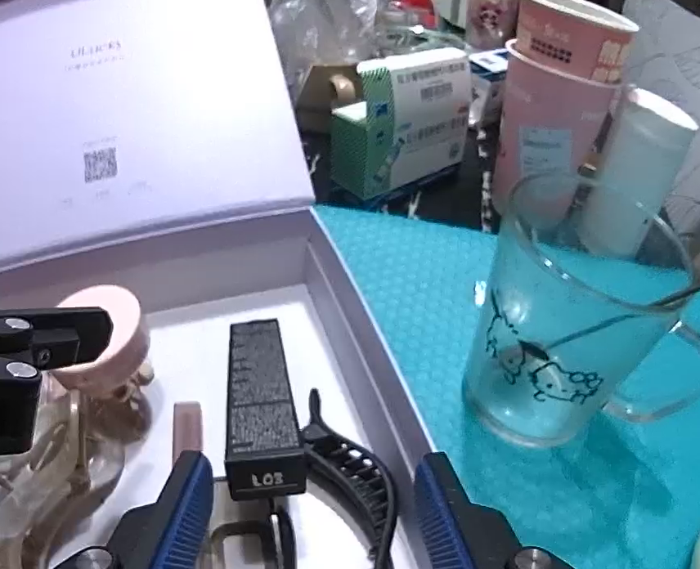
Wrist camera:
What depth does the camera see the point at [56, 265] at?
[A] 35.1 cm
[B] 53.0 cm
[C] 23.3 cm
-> C
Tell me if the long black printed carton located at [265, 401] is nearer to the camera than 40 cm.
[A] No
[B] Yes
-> B
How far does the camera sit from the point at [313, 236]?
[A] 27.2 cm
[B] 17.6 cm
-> A
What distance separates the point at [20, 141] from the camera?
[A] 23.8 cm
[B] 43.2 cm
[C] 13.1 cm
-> A
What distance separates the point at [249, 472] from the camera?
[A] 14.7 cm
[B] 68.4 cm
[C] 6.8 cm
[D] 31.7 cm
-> A
